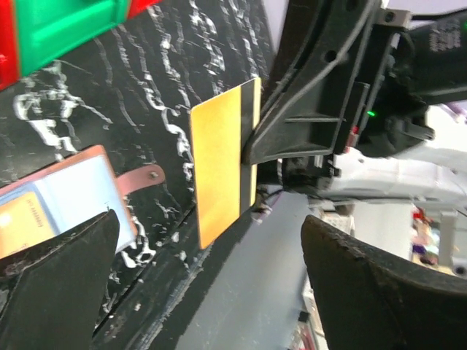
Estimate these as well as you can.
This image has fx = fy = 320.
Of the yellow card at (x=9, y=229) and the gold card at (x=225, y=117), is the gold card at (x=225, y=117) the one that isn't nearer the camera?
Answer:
no
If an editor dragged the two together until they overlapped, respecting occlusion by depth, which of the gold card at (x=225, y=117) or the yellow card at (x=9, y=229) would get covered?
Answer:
the yellow card
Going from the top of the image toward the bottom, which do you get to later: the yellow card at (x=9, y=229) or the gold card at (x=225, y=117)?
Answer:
the yellow card
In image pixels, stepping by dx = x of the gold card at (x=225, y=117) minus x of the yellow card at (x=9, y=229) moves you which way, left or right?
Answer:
right
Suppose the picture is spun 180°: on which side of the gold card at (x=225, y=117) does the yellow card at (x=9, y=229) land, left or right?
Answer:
right
